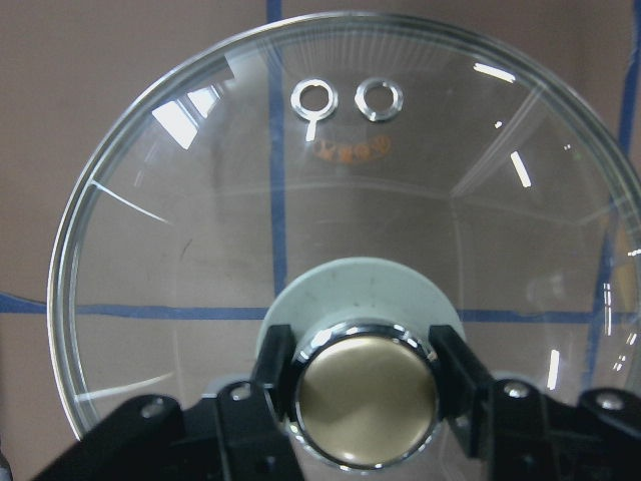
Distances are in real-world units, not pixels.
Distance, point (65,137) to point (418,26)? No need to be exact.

about 0.26 metres

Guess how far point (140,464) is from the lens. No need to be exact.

about 0.09 metres

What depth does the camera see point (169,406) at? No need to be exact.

about 0.10 metres

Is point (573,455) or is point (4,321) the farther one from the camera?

point (4,321)

